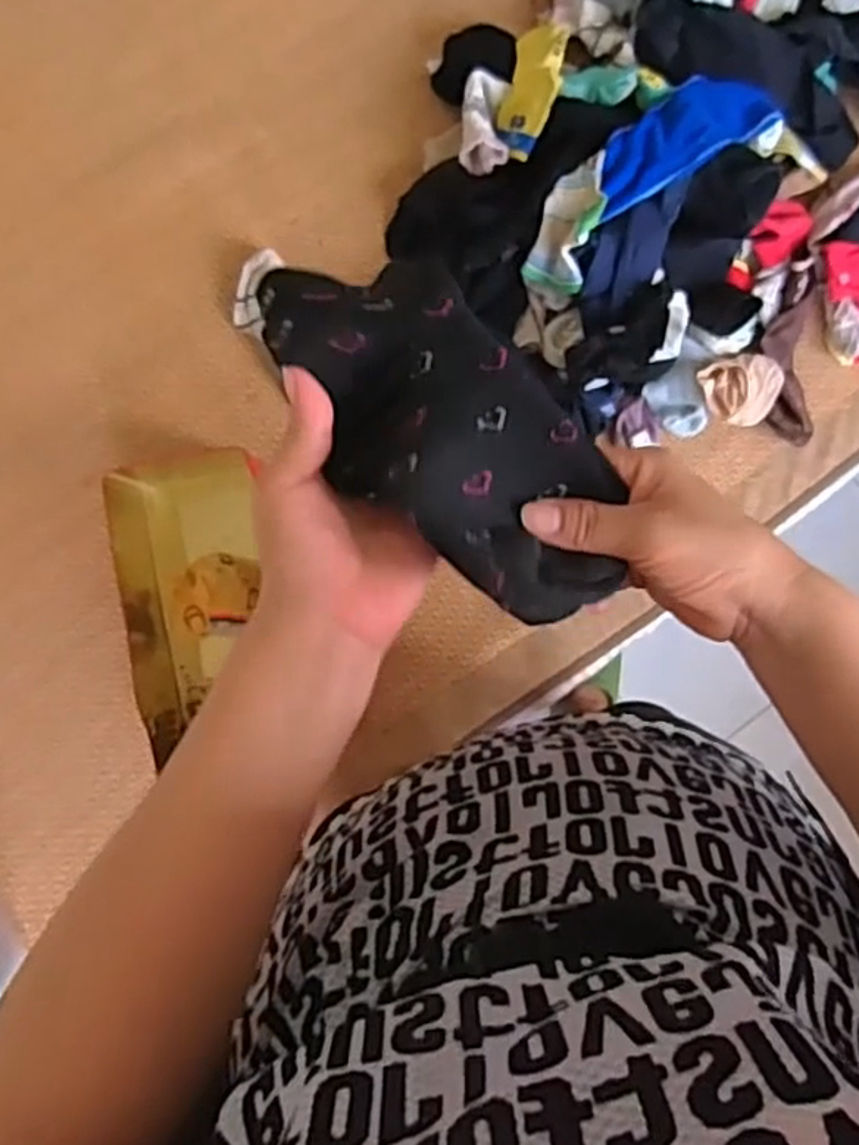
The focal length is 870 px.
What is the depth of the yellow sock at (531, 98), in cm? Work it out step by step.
Opposite edges: (553, 22), (512, 158)
True span ~ 13.7 cm
Apparent span = sqrt((553 - 512)**2 + (158 - 22)**2) = 142 px
Distance = focal length * true span / apparent span = 870 * 13.7 / 142 = 83.9 cm
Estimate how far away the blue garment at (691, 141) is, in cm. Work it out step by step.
Opposite edges: (599, 188), (769, 96)
True span ~ 17.7 cm
Apparent span = sqrt((769 - 599)**2 + (188 - 96)**2) = 193 px
Distance = focal length * true span / apparent span = 870 * 17.7 / 193 = 79.8 cm
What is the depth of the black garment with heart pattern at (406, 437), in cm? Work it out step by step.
Opposite edges: (261, 252), (602, 599)
True span ~ 22.3 cm
Apparent span = sqrt((602 - 261)**2 + (599 - 252)**2) = 487 px
Distance = focal length * true span / apparent span = 870 * 22.3 / 487 = 39.8 cm
